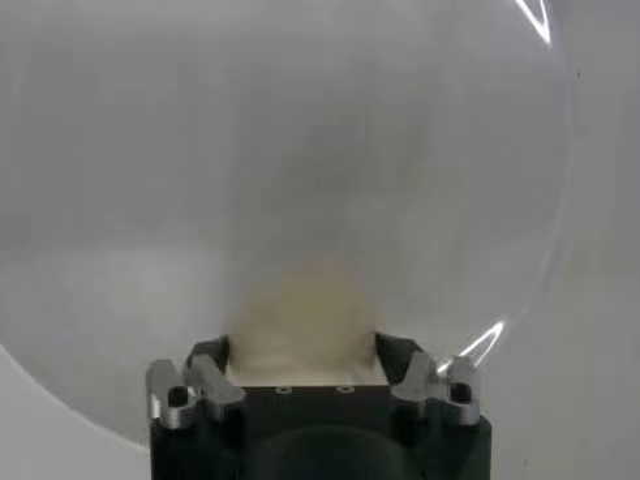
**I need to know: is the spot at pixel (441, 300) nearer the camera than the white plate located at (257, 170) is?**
no

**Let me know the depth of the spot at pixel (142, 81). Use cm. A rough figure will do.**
~20 centimeters

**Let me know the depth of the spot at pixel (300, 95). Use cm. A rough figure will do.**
~22 centimeters

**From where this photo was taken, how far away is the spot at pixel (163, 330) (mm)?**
~215 millimeters

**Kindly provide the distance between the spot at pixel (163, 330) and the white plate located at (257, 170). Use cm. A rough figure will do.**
~10 centimeters

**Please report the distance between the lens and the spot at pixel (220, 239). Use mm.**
~218 millimeters

